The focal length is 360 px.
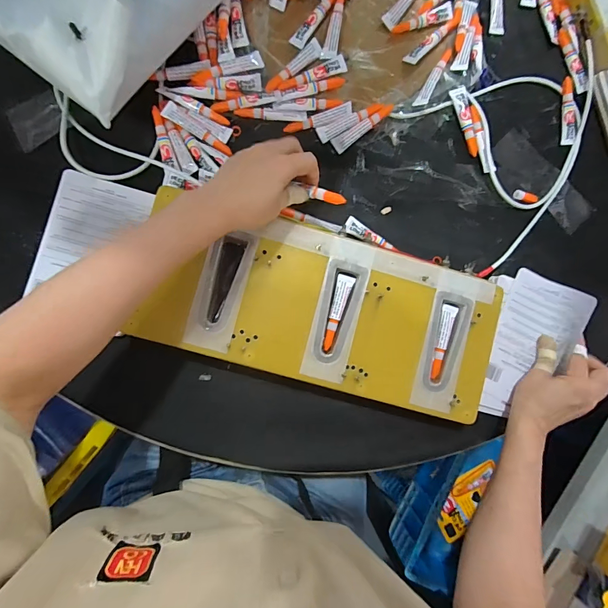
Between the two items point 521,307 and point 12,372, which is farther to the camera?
point 521,307

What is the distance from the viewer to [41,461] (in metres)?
0.46

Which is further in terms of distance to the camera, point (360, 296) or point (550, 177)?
point (550, 177)

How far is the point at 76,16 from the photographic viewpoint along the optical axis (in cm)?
33.9

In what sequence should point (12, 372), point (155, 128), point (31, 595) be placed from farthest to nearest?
point (155, 128), point (12, 372), point (31, 595)

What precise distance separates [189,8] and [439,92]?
316 millimetres

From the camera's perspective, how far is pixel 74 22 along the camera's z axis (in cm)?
33.8

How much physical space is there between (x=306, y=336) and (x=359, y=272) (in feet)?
0.31

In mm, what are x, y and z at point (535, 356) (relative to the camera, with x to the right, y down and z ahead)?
(295, 67, 458)

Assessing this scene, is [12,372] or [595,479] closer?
[12,372]

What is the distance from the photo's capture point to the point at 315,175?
0.36m

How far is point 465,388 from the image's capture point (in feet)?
1.37

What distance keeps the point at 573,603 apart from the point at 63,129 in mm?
848

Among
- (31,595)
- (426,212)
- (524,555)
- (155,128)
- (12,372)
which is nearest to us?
(31,595)

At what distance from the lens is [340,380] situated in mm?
398

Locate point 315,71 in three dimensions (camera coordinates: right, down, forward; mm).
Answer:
(14, -282, 437)

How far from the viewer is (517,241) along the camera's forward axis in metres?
0.47

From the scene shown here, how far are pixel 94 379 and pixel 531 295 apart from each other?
0.54m

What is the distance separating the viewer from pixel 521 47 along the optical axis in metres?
0.49

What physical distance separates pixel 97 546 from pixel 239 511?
115 millimetres

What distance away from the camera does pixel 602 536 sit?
466 millimetres

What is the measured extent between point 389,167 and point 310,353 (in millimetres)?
260

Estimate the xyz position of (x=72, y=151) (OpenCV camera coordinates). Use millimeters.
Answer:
(-264, -174, 410)
